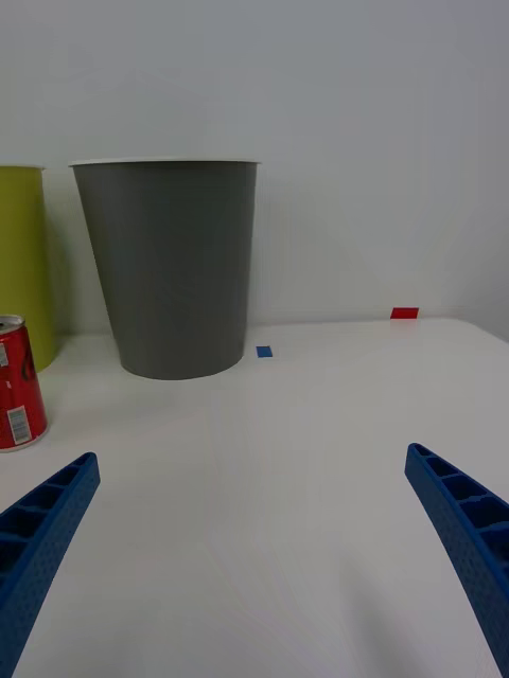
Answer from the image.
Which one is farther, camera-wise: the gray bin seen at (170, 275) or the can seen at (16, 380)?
gray bin
